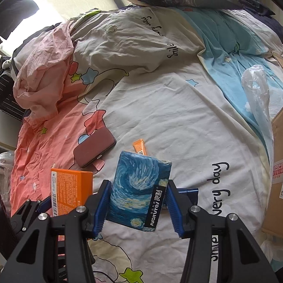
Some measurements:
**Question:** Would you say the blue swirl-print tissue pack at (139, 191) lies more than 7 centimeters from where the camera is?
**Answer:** yes

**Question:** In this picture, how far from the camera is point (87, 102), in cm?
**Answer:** It's roughly 38.4 centimeters from the lens.

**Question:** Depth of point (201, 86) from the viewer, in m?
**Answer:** Around 0.284 meters.

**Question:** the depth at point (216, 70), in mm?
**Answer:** About 282 millimeters from the camera.

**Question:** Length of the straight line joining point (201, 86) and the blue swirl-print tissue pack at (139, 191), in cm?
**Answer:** It comes to 29.4 centimeters.

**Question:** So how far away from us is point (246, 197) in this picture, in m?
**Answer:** Around 0.177 meters.

